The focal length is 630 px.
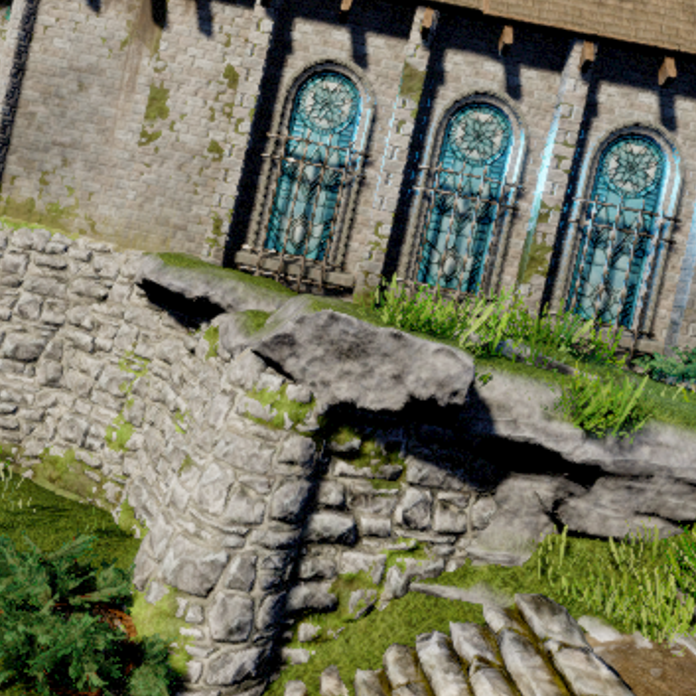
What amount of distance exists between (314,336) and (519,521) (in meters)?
3.55

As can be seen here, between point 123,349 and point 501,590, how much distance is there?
7.31m

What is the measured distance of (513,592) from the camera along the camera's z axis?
302 inches

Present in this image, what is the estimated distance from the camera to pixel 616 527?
793 centimetres

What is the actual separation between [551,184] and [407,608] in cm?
789

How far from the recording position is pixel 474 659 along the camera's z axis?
6525 mm

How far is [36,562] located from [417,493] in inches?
166

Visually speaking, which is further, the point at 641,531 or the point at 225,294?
the point at 225,294

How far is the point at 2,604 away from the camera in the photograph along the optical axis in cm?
634

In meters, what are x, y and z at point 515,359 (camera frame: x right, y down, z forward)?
(2.28, 0.12, 8.86)

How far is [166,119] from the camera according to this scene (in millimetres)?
11851

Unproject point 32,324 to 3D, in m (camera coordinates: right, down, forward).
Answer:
(-5.93, -0.47, 11.58)

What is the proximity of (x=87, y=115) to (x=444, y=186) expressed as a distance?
23.6 ft

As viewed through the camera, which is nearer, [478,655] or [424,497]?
[478,655]

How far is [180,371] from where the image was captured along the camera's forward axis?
1041 cm

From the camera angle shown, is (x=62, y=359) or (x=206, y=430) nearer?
(x=206, y=430)

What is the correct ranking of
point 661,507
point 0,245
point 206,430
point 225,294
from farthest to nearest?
point 0,245 > point 225,294 > point 661,507 > point 206,430

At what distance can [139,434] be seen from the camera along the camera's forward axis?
1072 cm

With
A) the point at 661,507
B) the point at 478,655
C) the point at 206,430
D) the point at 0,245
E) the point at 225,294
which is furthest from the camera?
the point at 0,245

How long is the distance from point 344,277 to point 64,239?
549cm

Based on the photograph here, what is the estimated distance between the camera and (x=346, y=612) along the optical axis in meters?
7.49

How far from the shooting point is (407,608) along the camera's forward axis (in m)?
7.60

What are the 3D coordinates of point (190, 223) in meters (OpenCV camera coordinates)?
(-3.12, -2.47, 12.10)
